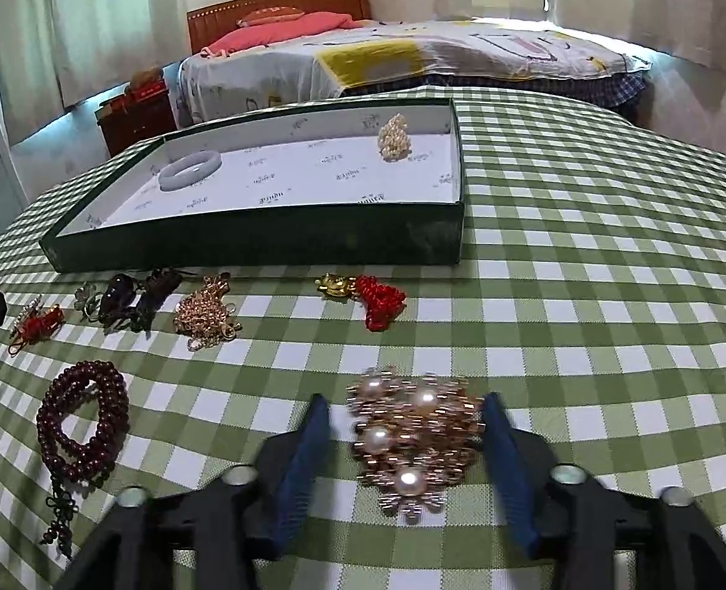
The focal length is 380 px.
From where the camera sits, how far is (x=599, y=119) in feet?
1.203

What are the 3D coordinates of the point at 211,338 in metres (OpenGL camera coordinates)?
(-0.072, -0.020, -0.169)

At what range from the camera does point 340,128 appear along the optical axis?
13.53 inches

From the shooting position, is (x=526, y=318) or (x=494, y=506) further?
(x=526, y=318)

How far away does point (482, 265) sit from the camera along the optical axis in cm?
18.3

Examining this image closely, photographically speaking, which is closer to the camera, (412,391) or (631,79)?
(412,391)

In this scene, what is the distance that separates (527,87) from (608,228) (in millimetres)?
850

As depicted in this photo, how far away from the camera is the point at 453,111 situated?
0.966 ft

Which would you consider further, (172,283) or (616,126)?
(616,126)

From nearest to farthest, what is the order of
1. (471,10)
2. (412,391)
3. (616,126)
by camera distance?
(412,391)
(616,126)
(471,10)

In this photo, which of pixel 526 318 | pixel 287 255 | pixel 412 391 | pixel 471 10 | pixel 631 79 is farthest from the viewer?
pixel 471 10

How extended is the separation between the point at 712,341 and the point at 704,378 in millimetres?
27

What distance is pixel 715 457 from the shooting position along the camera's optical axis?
0.084 m

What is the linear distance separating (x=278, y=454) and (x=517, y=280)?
13.7 centimetres

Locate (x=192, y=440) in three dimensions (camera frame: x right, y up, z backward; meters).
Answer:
(-0.068, -0.055, -0.129)

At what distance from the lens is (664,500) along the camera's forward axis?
0.052 m

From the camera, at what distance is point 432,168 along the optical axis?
27.0 centimetres

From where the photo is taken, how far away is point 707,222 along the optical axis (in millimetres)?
196

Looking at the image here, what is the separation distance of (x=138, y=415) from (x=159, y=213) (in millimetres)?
205

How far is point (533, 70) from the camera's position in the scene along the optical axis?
0.803m

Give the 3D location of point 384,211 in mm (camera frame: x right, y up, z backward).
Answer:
(9, 38, -168)

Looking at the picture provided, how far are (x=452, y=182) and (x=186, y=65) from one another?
2.337 m

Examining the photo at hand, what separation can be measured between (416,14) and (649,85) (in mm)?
1615
